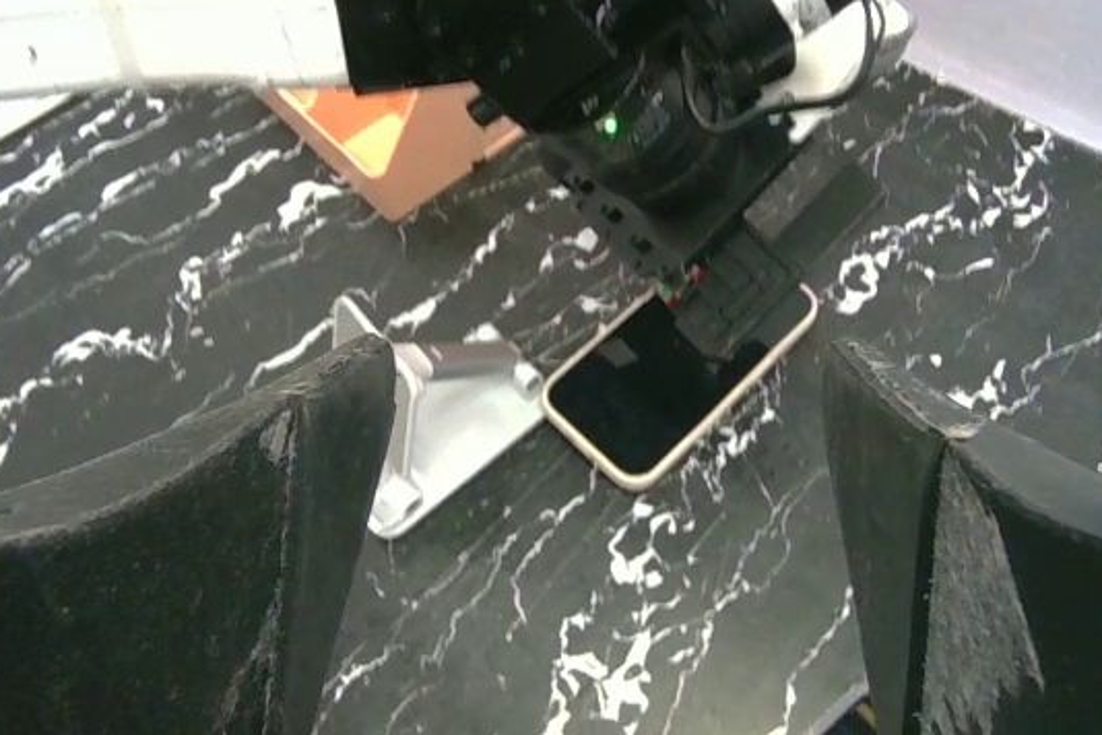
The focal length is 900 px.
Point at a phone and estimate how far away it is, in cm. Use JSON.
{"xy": [638, 395], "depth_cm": 46.0}
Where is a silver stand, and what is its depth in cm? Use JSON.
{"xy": [469, 411], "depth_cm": 46.3}
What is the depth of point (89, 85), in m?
0.222
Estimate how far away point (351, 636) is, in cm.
40.7
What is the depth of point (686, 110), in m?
0.308
